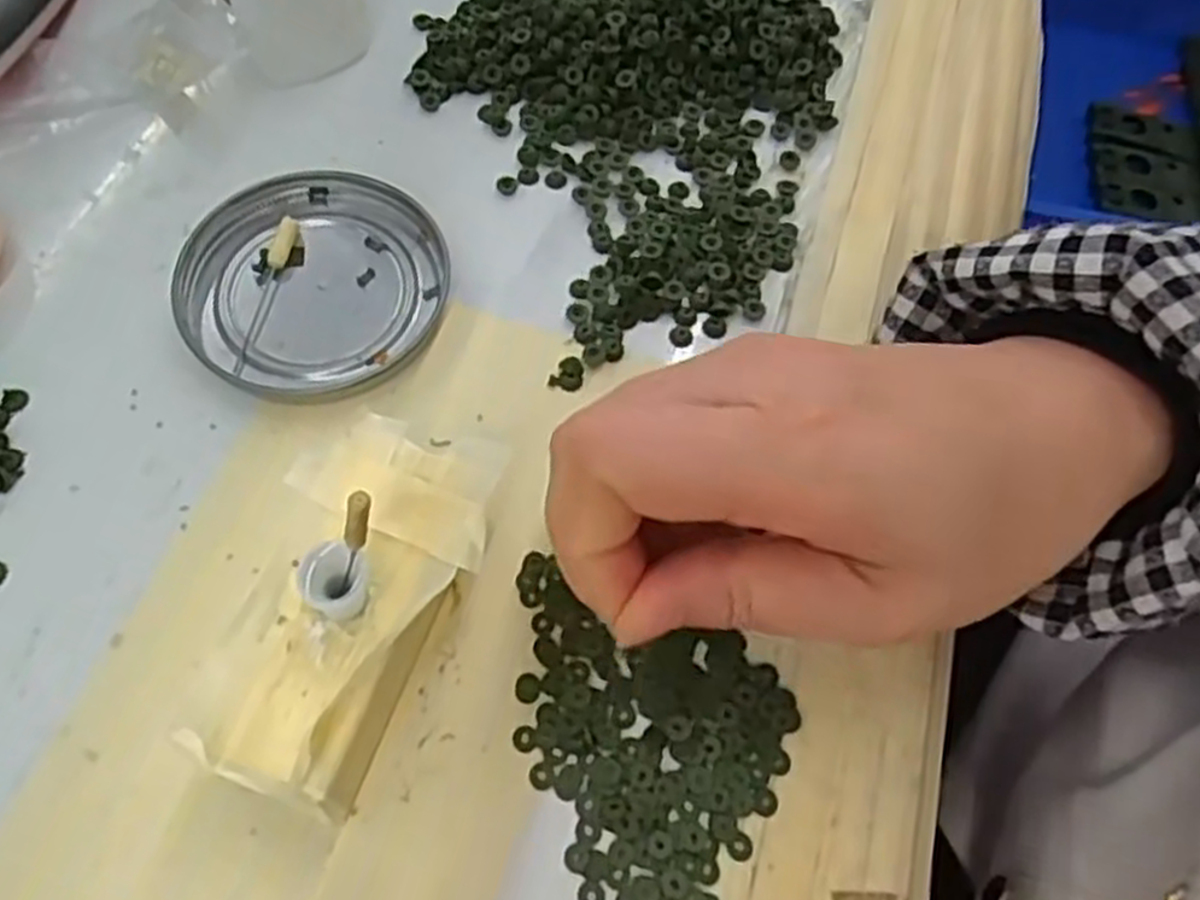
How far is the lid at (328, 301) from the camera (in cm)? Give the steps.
Endpoints: (170, 287), (449, 287)
True size ≈ 8.4 cm
Size in the image = 449 - 170 = 279 px
Focal length ≈ 960 px
Distance = focal length × true size / size in the image = 960 × 8.4 / 279 = 28.9 cm
